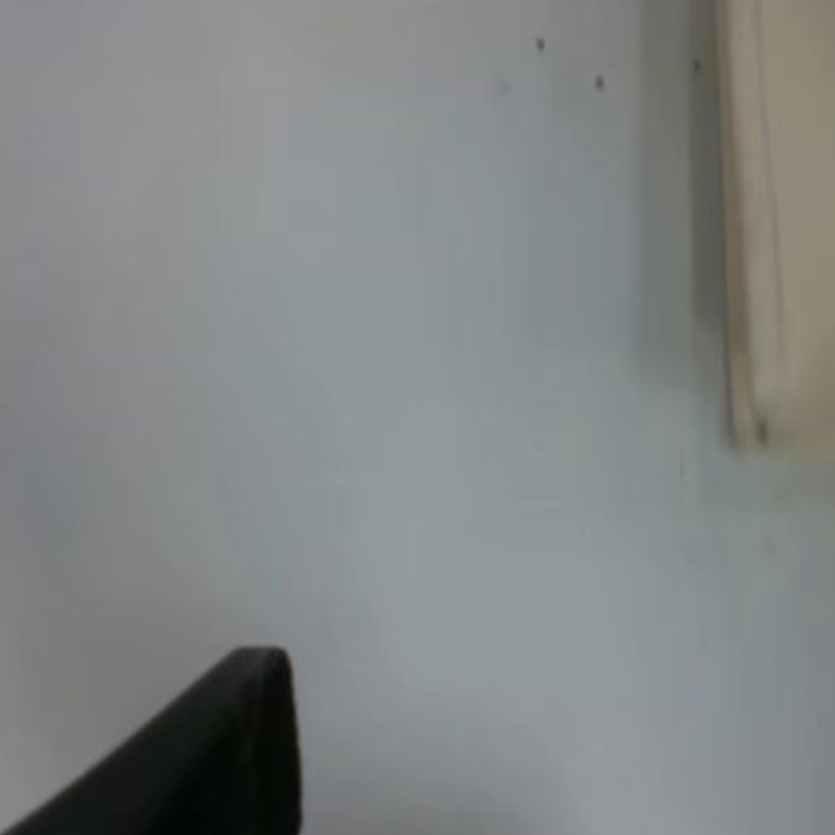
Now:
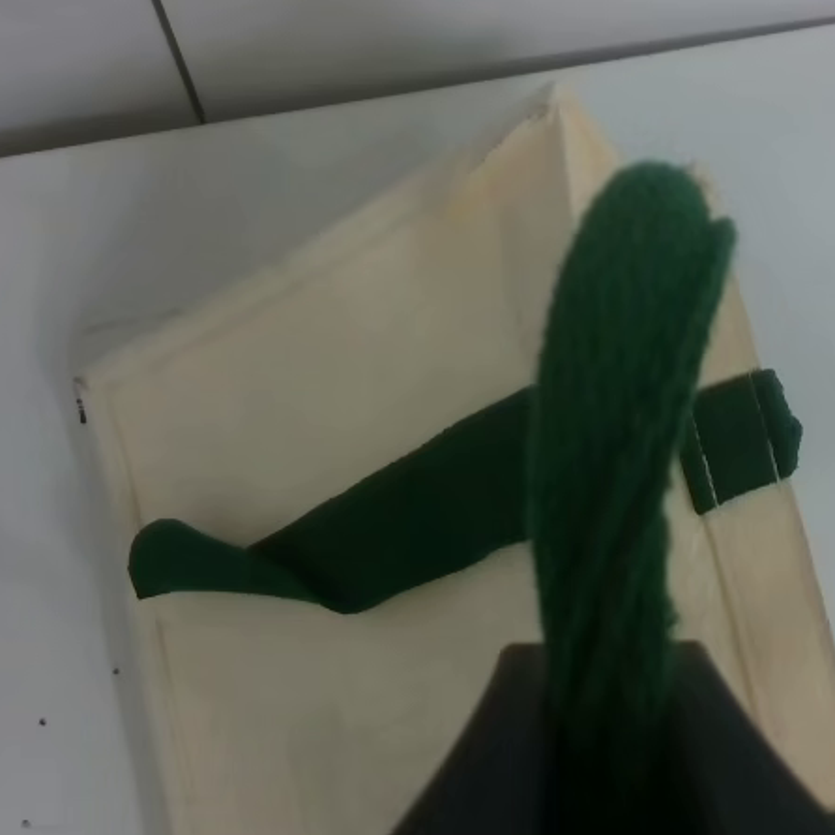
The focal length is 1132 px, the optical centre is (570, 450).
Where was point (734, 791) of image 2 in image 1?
on the gripper
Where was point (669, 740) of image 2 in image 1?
on the gripper
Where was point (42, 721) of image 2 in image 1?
out of view
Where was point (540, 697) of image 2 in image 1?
on the gripper
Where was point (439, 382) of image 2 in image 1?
out of view
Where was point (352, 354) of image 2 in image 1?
out of view
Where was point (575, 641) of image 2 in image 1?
moved
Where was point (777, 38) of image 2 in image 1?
out of view
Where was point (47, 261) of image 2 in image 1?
out of view
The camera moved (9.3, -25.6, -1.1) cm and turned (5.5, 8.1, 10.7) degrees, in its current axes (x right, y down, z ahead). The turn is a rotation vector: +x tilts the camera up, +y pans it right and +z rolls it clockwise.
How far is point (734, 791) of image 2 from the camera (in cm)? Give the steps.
Same point in image 1: it moves with the camera, so can't triangulate
Depth by eye: about 9.0 cm
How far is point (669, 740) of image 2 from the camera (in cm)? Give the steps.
Same point in image 1: it moves with the camera, so can't triangulate
Depth by eye: about 10.0 cm
